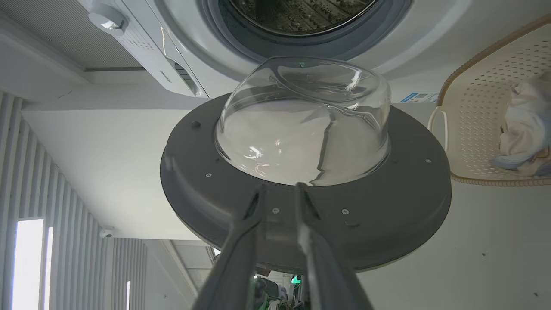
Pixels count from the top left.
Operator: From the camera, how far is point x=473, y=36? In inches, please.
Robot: Around 14.1 in.
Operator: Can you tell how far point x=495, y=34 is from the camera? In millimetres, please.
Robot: Maybe 348 mm.
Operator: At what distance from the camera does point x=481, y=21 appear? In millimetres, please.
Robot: About 330 mm.
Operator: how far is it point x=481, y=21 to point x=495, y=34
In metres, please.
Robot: Around 0.048 m.
